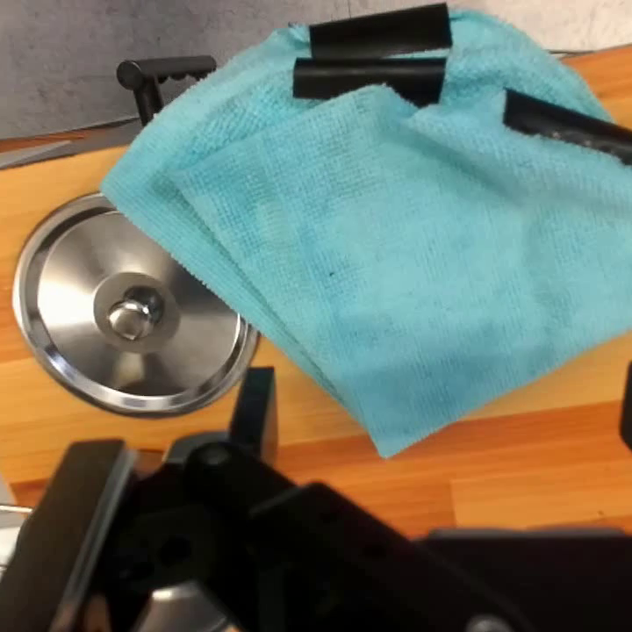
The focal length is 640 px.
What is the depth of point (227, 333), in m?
0.27
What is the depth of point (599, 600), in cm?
8.3
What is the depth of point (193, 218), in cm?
23.3
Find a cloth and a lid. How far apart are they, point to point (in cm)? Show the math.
Cloth: pixel (435, 247), depth ≈ 23.8 cm
Lid: pixel (135, 336), depth ≈ 27.3 cm
Gap in the image plane ≈ 12.7 cm
Depth gap = 27.3 − 23.8 = 3.5 cm
Total distance = √(gap in the image plane² + depth gap²) = √(12.7² + 3.5²) = 13.2 cm
